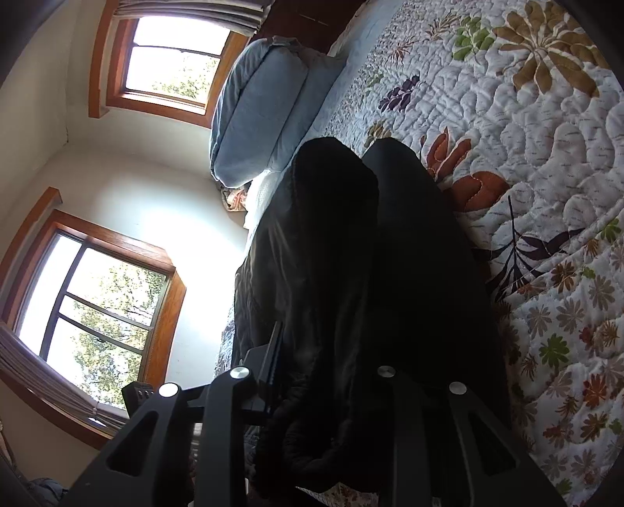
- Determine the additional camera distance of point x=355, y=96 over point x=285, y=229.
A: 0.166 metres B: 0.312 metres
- B
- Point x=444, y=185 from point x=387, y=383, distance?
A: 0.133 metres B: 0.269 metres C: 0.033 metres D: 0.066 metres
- A
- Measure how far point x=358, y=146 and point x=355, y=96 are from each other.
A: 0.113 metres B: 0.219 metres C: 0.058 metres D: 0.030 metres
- B
